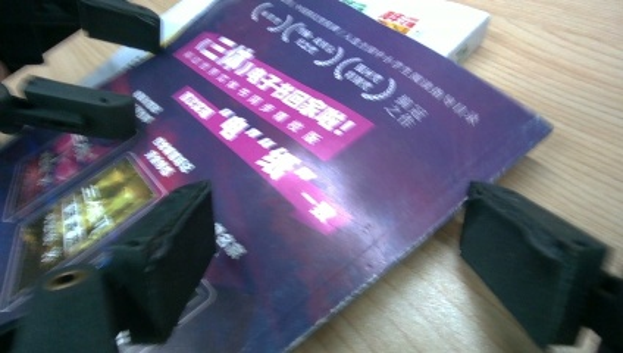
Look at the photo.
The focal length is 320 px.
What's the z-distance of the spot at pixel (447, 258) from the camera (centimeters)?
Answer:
About 10.6 centimeters from the camera.
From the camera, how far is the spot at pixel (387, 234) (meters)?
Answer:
Somewhere near 0.084 meters.
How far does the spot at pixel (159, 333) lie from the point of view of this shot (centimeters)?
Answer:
Maybe 6.5 centimeters.
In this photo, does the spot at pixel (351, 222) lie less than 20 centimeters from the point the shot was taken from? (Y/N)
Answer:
Y
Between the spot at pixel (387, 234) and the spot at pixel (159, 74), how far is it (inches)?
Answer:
Straight line: 6.2 inches.
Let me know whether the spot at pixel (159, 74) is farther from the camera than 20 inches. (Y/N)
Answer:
N
